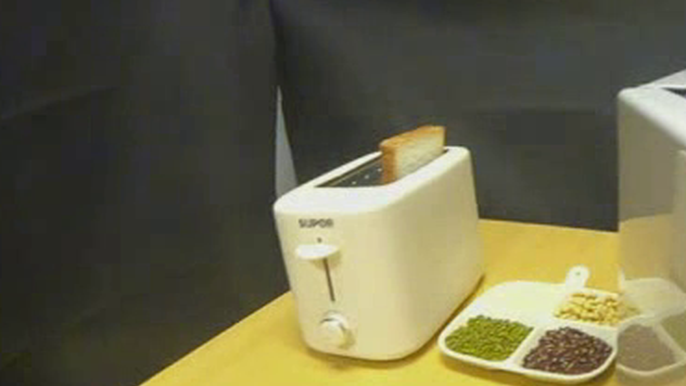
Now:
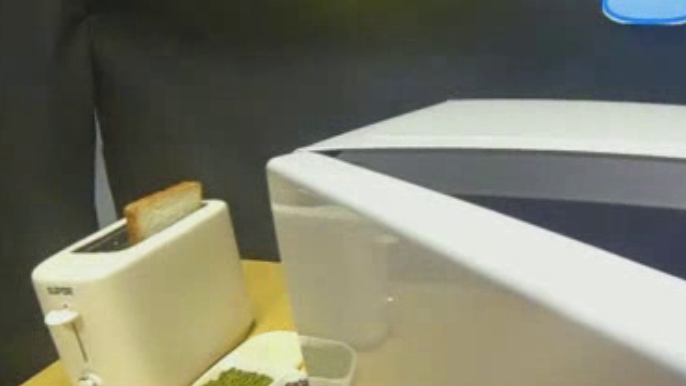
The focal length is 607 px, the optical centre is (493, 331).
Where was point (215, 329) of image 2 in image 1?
[460, 276]
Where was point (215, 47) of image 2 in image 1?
[420, 5]
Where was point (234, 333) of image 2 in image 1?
[470, 283]
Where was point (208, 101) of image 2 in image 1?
[412, 58]
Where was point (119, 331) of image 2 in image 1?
[379, 268]
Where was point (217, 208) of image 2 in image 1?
[462, 155]
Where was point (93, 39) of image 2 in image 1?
out of view
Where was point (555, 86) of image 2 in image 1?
out of view
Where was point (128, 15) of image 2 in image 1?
out of view
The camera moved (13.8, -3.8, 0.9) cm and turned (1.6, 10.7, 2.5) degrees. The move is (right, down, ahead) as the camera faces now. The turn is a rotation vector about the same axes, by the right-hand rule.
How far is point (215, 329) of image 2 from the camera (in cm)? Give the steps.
In image 1: (460, 276)
Lens distortion: too large to triangulate
Depth ≈ 59.2 cm
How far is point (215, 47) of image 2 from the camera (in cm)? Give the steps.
In image 1: (420, 5)
Lens distortion: too large to triangulate
Depth ≈ 74.4 cm
